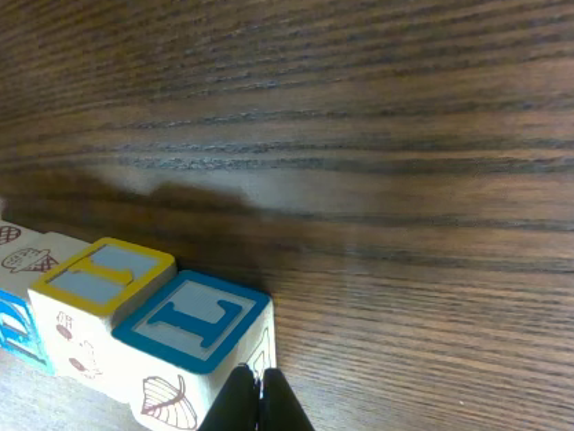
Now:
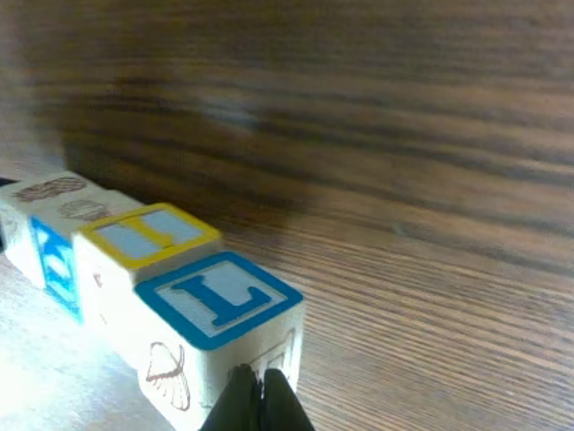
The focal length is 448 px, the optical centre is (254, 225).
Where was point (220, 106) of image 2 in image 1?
[107, 148]
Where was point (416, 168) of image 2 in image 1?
[298, 178]
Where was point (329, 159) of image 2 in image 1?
[216, 183]
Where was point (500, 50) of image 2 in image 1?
[338, 36]
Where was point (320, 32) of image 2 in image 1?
[168, 54]
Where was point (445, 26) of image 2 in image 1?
[278, 22]
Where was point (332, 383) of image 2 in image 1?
hidden
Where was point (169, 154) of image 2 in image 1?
[80, 205]
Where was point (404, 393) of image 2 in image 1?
[360, 415]
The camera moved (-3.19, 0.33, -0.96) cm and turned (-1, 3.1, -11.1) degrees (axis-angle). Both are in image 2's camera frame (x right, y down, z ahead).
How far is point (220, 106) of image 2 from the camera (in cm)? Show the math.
Match in image 1: (107, 148)
Lens distortion: small
Corrected for the turn = (107, 148) rotated by (1, -3.1, 11.1) degrees = (98, 109)
Disparity in x = 98 - 220 = -122 px
Pixels from centre = 98 - 254 = -156 px
Depth = (focal length * move right - pixels from centre * move ahead) / disparity = (448 * (-3.19) - (-156) * (-0.96)) / (-122) = (-1429.12 - 149.76) / (-122) = -1578.88 / (-122) = 12.9 cm
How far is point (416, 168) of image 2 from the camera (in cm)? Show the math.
Match in image 1: (298, 178)
Lens distortion: small
Corrected for the turn = (298, 178) rotated by (1, -3.1, 11.1) degrees = (283, 177)
Disparity in x = 283 - 416 = -133 px
Pixels from centre = 283 - 254 = 29 px
Depth = (focal length * move right - pixels from centre * move ahead) / disparity = (448 * (-3.19) - 29 * (-0.96)) / (-133) = (-1429.12 - (-27.84)) / (-133) = -1401.28 / (-133) = 10.5 cm
